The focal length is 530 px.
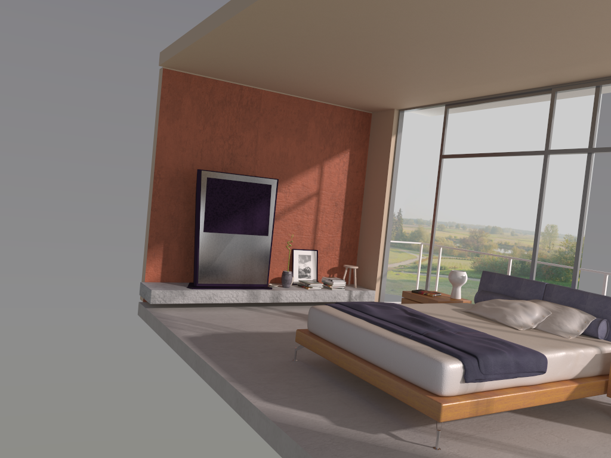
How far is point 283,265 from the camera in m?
8.20

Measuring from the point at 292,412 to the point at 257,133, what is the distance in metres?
4.82

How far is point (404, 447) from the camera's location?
3.48m

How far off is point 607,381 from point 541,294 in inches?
48.2

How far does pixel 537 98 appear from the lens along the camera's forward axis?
6.72 metres

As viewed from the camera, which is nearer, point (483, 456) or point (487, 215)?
point (483, 456)

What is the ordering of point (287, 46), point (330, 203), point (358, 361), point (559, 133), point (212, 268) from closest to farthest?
1. point (358, 361)
2. point (287, 46)
3. point (212, 268)
4. point (330, 203)
5. point (559, 133)

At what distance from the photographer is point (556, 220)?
78.5 feet

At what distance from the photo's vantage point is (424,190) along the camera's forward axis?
24786mm

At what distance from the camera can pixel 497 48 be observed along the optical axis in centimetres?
494

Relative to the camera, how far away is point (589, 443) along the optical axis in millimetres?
3853

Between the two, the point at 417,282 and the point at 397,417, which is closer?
the point at 397,417

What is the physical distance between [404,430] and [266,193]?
4.39m

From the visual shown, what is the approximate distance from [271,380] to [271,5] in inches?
125

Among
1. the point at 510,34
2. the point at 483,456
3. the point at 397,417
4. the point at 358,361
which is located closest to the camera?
the point at 483,456

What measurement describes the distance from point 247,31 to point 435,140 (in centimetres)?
2065

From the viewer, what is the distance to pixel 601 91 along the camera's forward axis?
6.11 meters

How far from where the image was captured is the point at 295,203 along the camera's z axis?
8.22 meters

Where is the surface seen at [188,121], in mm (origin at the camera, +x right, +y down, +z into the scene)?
(-1607, -1476, 7253)

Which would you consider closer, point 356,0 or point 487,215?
point 356,0

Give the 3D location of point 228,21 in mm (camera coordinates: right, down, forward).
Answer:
(-724, -1942, 4955)

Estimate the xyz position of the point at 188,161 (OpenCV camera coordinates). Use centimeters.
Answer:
(-162, -93, 730)

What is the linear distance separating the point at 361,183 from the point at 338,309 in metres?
4.14
